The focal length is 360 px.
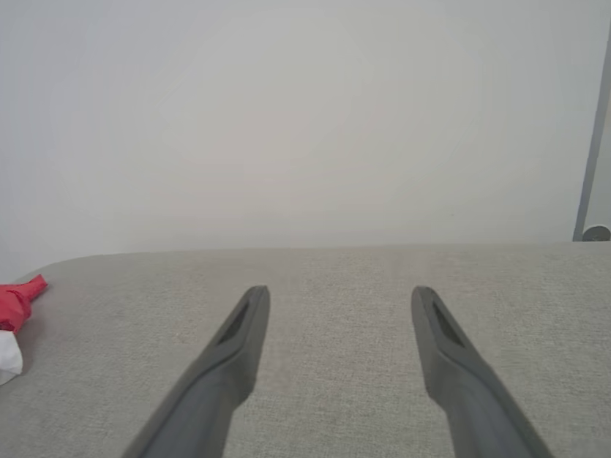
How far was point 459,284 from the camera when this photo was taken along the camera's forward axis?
1.011 feet

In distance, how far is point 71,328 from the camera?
38.6 centimetres

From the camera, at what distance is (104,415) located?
10.64 inches

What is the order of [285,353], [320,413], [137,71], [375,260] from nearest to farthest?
[320,413], [285,353], [375,260], [137,71]

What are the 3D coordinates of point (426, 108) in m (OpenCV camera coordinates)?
(0.168, -0.168, 0.492)

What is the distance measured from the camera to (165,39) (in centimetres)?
55.3

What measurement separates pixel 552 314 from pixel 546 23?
37.6 cm

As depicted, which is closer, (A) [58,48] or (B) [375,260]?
(B) [375,260]

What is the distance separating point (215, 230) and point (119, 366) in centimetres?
37.3

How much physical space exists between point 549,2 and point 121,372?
60.2 centimetres

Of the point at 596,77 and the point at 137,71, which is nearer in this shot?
the point at 596,77

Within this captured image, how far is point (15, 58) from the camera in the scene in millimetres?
621

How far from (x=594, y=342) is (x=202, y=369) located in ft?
0.862

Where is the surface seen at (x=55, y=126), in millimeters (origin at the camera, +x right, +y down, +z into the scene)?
(-433, -179, 656)

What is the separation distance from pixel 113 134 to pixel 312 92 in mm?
357

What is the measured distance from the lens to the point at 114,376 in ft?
0.995

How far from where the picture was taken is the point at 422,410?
209mm

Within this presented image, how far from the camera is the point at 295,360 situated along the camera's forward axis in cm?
26.8

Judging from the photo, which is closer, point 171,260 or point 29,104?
point 171,260

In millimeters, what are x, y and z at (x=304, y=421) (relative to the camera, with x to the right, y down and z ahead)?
(-1, 119, 222)

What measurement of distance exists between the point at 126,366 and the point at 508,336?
30.3cm

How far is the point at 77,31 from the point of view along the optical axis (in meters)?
0.579

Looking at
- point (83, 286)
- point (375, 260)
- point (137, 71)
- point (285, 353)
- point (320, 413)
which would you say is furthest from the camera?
point (137, 71)
